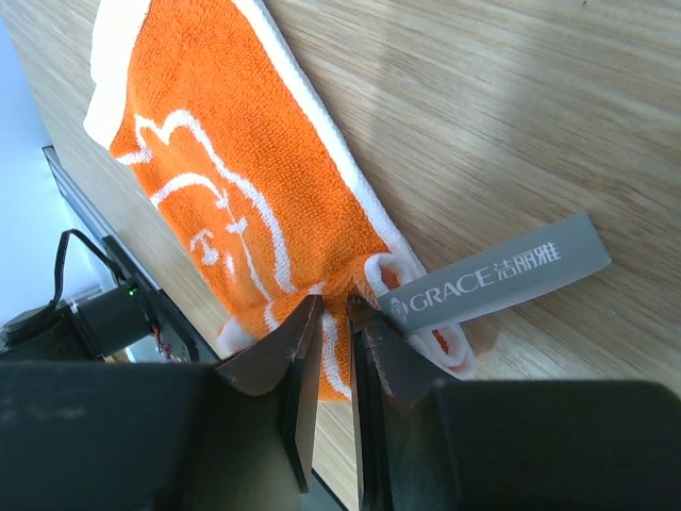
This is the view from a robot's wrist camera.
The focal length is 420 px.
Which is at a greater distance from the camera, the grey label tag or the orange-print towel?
orange-print towel
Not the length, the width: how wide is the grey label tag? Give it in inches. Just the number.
0.6
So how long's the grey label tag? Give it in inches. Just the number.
2.2
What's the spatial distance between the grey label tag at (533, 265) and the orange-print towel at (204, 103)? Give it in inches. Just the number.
5.1
